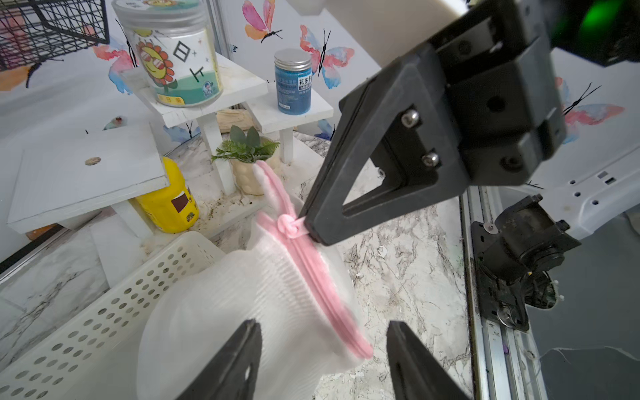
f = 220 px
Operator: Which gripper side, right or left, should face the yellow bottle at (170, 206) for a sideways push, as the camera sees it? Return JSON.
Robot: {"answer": "left"}
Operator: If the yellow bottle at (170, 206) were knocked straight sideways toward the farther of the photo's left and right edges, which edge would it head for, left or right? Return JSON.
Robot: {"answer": "right"}
